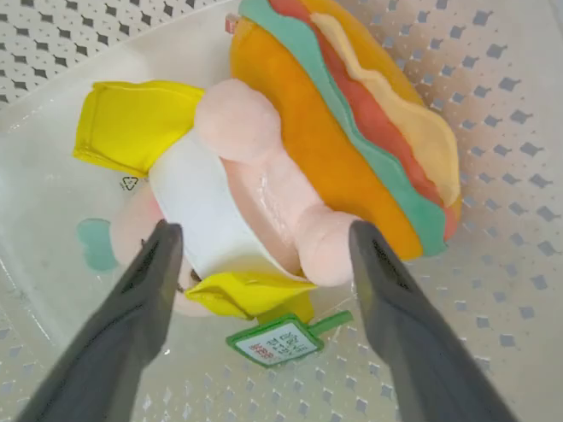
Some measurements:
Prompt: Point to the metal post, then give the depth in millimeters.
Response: not in view

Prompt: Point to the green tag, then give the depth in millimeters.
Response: x=275, y=340, 207 millimetres

